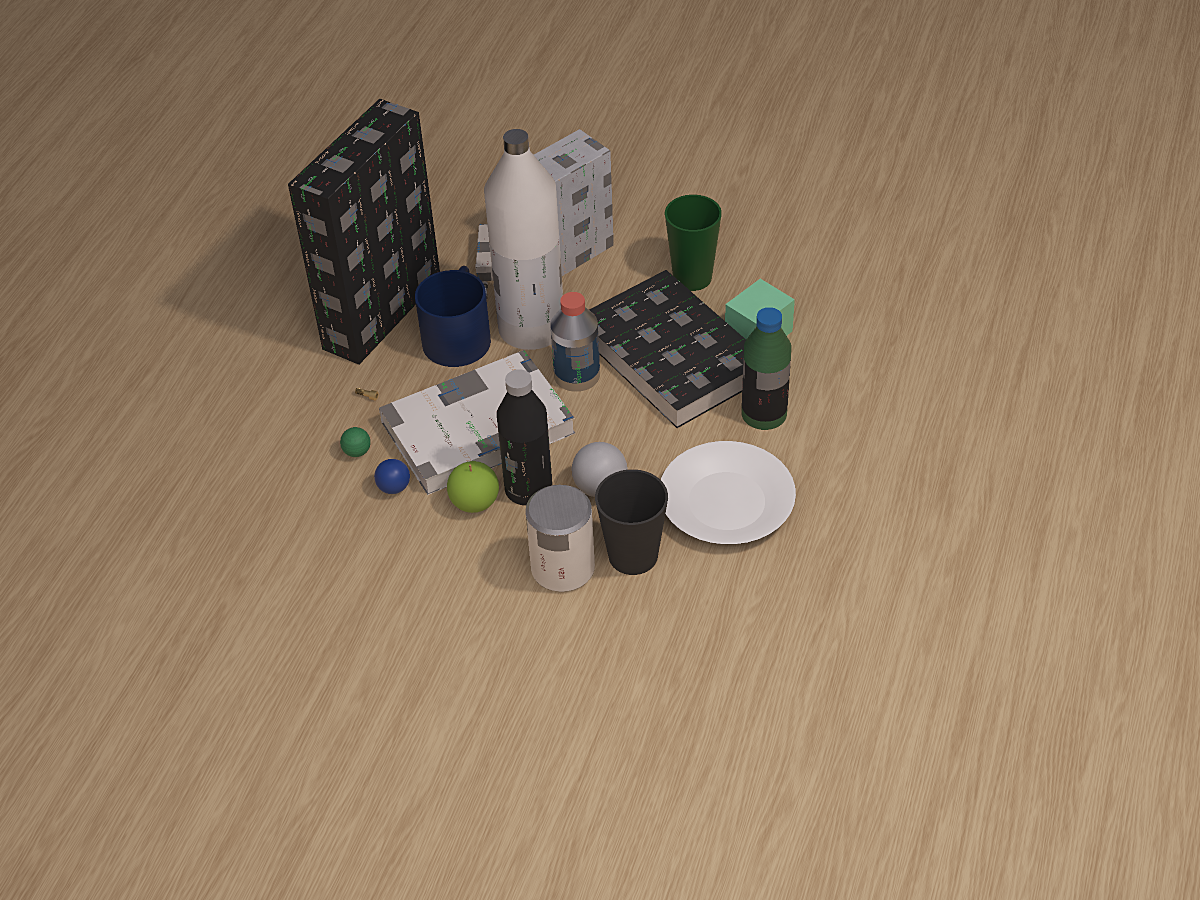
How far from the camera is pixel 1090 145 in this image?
2.533 meters

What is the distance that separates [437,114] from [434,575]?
878mm

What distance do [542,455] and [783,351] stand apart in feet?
1.029

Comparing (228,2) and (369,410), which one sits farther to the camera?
(228,2)

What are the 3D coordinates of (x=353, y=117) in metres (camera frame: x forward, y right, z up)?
(2.634, -0.369, 0.498)

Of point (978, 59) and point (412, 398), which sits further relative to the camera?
point (978, 59)

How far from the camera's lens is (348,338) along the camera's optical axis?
7.380ft

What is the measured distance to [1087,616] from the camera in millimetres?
1972

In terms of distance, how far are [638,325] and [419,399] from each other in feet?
0.984

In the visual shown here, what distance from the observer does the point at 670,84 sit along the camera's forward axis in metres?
2.664

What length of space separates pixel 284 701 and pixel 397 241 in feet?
2.087

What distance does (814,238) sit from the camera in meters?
2.417

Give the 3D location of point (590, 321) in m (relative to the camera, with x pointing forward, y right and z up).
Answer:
(2.172, -0.012, 0.159)

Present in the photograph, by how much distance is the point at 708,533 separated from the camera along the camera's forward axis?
2054 millimetres

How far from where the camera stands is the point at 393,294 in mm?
2290

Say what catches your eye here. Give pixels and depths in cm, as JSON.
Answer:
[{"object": "book", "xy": [464, 420], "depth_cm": 216.7}, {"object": "can", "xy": [560, 537], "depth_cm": 194.2}]

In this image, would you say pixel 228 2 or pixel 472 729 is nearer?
pixel 472 729

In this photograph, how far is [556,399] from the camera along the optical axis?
2186 mm
